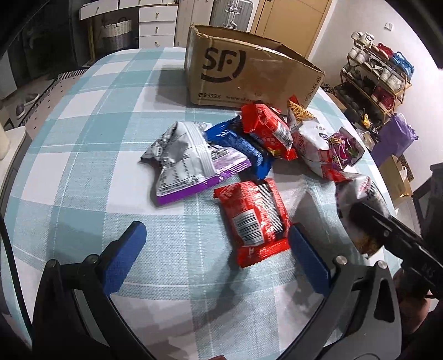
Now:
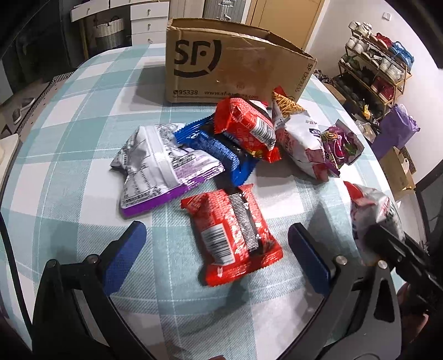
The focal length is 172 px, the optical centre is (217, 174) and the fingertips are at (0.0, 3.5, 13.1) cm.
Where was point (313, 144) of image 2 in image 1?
[323, 146]
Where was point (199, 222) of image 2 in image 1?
[230, 210]
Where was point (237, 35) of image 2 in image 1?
[260, 48]
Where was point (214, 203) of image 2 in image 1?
[246, 191]
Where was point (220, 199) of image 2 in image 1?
[251, 188]
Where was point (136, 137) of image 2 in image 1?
[175, 131]
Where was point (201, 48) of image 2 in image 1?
[228, 57]
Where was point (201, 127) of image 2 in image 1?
[229, 127]
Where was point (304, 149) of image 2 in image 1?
[316, 149]
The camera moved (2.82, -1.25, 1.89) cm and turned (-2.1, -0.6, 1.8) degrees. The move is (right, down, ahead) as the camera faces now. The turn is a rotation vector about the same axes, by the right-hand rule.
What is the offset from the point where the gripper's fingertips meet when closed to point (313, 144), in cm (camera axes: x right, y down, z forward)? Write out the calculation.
Same point in image 1: (323, 146)
Lens distortion: too large to triangulate
Depth by eye ≈ 13.8 cm
Right of the camera ≈ 8.8 cm
Down from the camera ≈ -2.7 cm
From the fingertips = (right, down, depth) − fingertips = (8.8, -2.7, 13.8) − (0.0, 3.5, 13.1) = (8.8, -6.2, 0.7) cm
If I closed now, would that point be between the fingertips? no
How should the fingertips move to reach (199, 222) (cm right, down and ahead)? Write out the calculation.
Same point in image 1: (230, 210)
Lens distortion: small
With the camera's turn undone = (230, 210) rotated by (2.1, 0.6, -1.8) degrees = (233, 203)
Disparity in x = 233 − 199 = 34 px
Pixels from centre = 233 − 217 = 16 px
Depth = (focal length × move right − pixels from centre × move ahead) ÷ disparity = (172 × 2.82 − 16 × 1.89) ÷ 34 = (485.04 − 30.24) ÷ 34 = 454.8 ÷ 34 = 13.4 cm
Right of the camera ≈ -1.4 cm
Down from the camera ≈ 3.9 cm
From the fingertips = (right, down, depth) − fingertips = (-1.4, 3.9, 13.4) − (0.0, 3.5, 13.1) = (-1.4, 0.4, 0.3) cm
If I closed now, would that point be between the fingertips? yes
